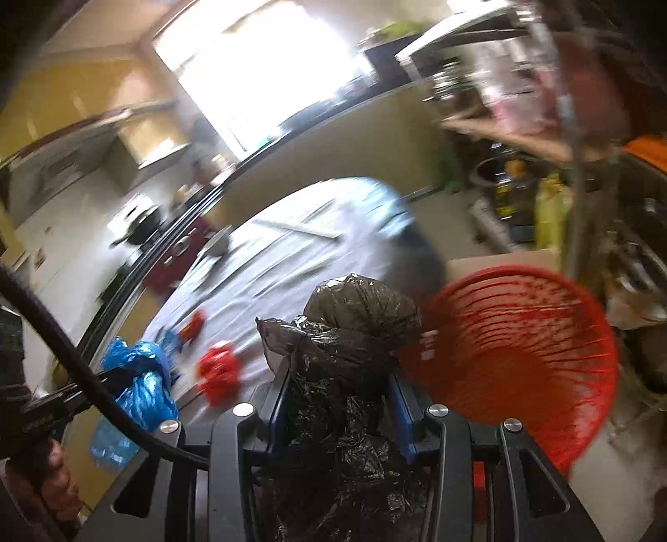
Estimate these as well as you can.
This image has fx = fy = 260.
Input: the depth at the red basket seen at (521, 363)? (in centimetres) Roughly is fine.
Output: 28 cm
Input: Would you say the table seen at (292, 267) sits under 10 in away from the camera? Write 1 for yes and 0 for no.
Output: 0
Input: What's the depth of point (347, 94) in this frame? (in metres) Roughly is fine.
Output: 1.28 m
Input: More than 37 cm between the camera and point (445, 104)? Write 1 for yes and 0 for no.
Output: 1
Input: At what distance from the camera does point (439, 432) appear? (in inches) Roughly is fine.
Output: 3 in
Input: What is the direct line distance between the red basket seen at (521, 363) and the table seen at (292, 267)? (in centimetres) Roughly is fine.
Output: 38 cm
